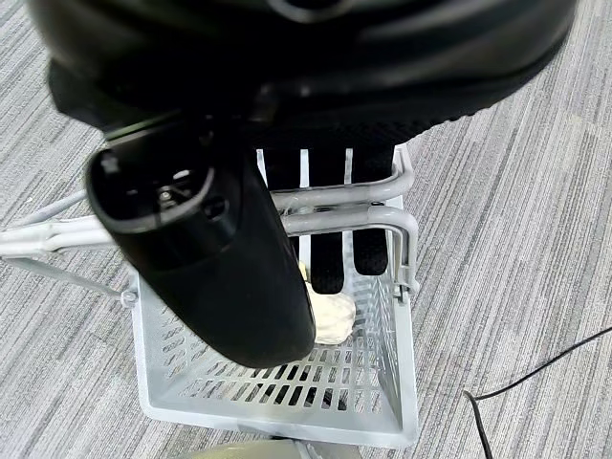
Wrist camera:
The spot at (285,251) has a depth from the camera of 7.5 cm.
The range from the camera to the spot at (471,287) is 62.7 cm.
The distance between the lens and the spot at (326,202) is 10.8 cm.
